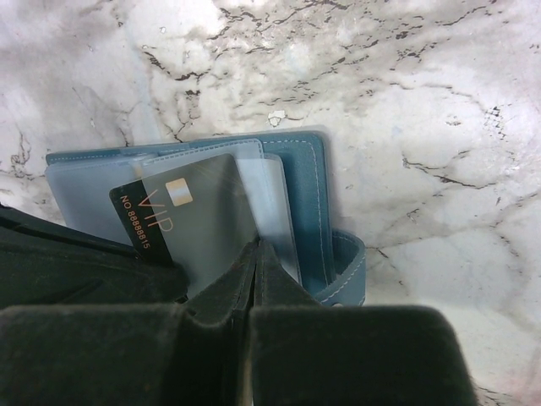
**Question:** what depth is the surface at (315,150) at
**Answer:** 12.4 cm or so.

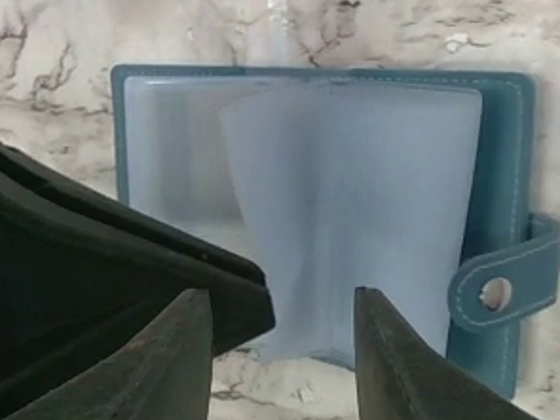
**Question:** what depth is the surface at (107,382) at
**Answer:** 9.7 cm or so.

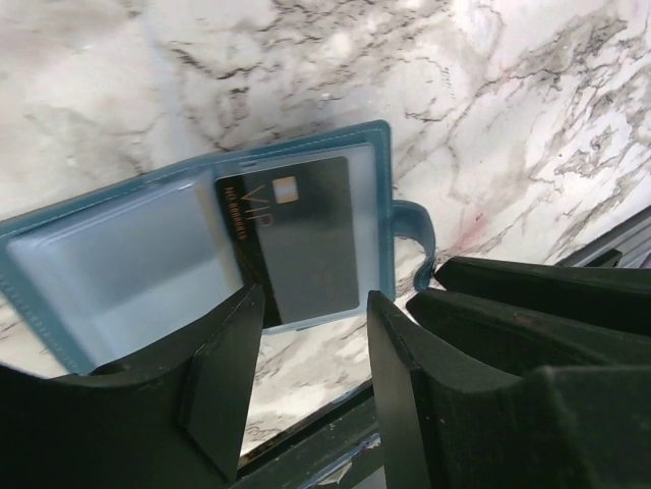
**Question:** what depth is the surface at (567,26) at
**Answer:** 23.0 cm or so.

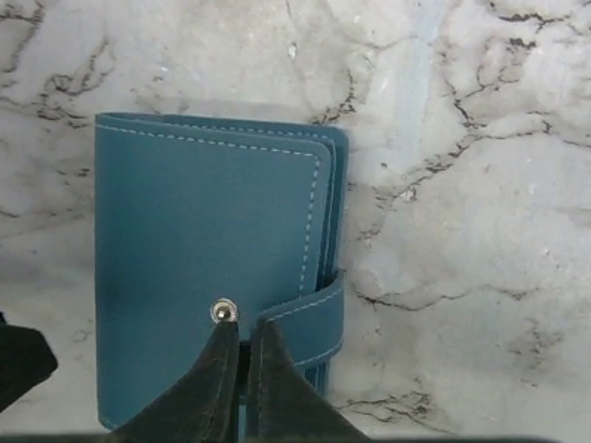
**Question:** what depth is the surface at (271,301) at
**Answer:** 16.9 cm or so.

